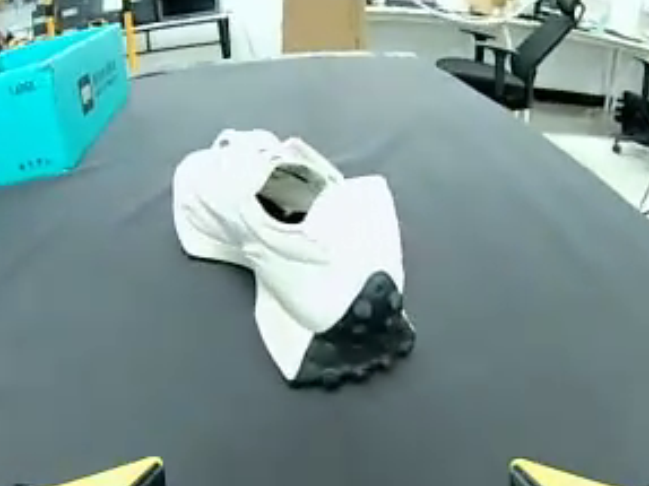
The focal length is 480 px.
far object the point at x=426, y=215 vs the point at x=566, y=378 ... The point at x=426, y=215.
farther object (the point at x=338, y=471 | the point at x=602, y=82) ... The point at x=602, y=82.
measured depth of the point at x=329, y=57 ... 1.134 m.
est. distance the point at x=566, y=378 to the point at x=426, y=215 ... 0.219 m.
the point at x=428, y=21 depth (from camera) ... 2.914 m.
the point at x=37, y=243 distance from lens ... 0.424 m.
